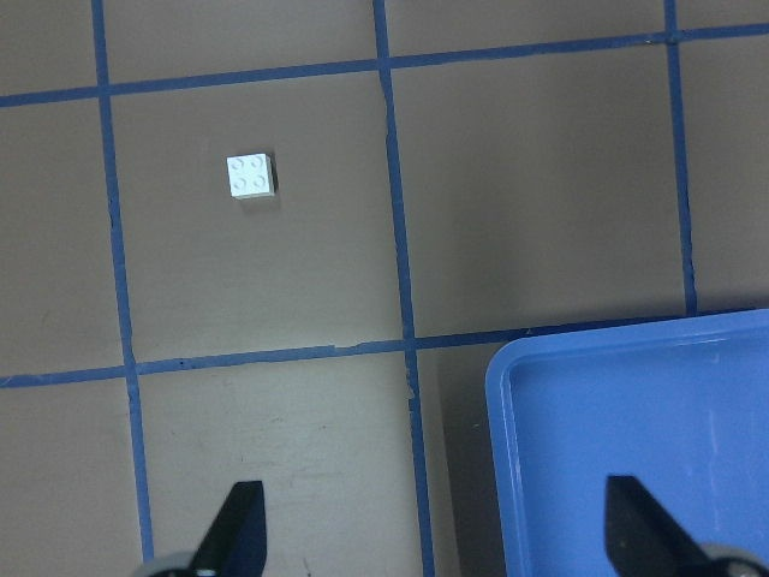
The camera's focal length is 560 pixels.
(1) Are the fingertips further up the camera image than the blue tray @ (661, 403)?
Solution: no
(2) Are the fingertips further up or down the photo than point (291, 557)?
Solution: up
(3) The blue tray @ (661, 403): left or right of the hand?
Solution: right
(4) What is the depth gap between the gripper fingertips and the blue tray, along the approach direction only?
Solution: 12.1 in
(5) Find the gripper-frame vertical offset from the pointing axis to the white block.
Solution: up 4.8 in
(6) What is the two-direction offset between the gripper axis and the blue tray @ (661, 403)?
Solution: right 8.5 in / down 2.9 in
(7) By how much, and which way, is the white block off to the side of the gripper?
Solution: left 5.0 in
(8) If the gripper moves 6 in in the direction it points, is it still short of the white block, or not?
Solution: yes
